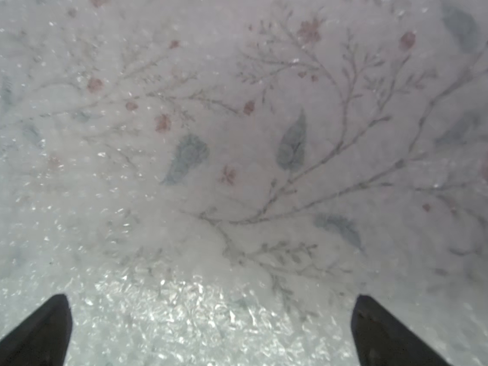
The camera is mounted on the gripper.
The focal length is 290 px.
(1) In the wrist view, how should the gripper be shifted to sit in line with the bubble wrap sheet at 179,151 in centimeters?
Solution: In its own frame, the gripper should go toward the bubble wrap sheet at 179,151 by 2.1 cm to the left and 1.1 cm up.
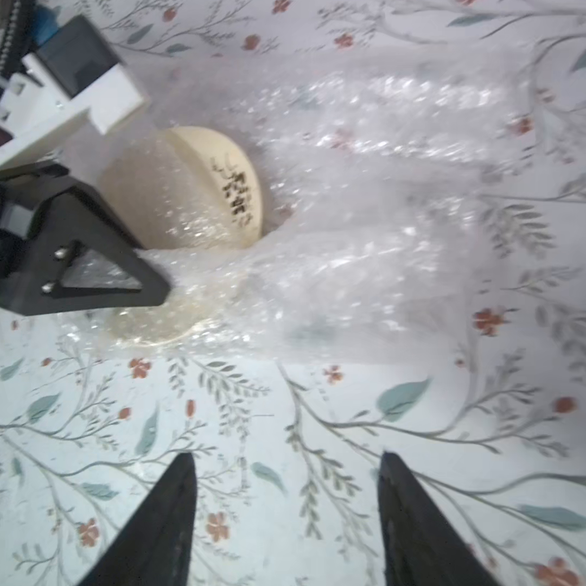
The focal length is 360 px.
(2) In the wrist view, how should the gripper be shifted to sit in line with the bubble wrap at 373,135 in centimeters?
Solution: In its own frame, the gripper should go toward the bubble wrap at 373,135 by 5.6 cm to the right and 5.3 cm up.
